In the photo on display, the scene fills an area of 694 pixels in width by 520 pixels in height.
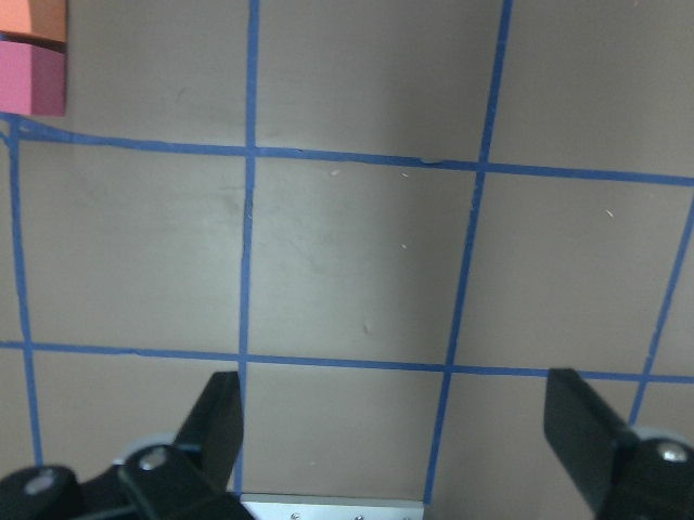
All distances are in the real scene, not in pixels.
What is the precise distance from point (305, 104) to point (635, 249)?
1.301 ft

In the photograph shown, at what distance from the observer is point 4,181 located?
0.520 m

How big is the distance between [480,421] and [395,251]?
246mm

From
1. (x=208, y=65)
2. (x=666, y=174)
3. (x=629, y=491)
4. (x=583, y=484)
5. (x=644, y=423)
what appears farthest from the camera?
(x=644, y=423)

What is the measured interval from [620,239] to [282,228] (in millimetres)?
374

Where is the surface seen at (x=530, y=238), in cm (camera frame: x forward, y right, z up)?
(55.9, 19.2, 2.1)

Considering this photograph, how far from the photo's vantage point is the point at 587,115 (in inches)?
20.57

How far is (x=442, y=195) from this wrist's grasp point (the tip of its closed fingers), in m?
0.405

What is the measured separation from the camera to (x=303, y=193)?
1.758 ft

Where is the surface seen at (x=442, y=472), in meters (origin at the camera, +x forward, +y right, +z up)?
(0.644, 0.110, -0.273)

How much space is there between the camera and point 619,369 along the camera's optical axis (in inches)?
24.04

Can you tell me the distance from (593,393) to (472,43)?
0.449 metres

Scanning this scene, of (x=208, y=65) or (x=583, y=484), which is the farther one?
(x=208, y=65)

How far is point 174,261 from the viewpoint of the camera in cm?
55.2

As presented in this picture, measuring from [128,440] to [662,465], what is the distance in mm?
644

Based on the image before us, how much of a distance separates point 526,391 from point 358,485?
0.795 feet

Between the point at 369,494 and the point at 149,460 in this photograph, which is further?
the point at 369,494

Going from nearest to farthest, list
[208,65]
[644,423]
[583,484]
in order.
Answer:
[583,484], [208,65], [644,423]

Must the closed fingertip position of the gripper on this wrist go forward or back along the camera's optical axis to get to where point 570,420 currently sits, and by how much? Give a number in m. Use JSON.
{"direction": "back", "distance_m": 0.032}

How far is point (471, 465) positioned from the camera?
0.643 m

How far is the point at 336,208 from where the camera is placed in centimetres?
54.1

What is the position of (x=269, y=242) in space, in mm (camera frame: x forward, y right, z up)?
(550, -94, 18)

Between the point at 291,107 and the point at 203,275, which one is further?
the point at 203,275

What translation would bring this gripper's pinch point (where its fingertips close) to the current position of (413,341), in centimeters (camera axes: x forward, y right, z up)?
(43.1, 5.6, -5.9)

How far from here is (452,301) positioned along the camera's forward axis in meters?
0.578

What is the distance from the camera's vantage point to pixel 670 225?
0.561 meters

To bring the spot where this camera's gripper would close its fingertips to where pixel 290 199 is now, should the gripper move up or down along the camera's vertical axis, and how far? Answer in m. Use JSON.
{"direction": "up", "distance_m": 0.101}
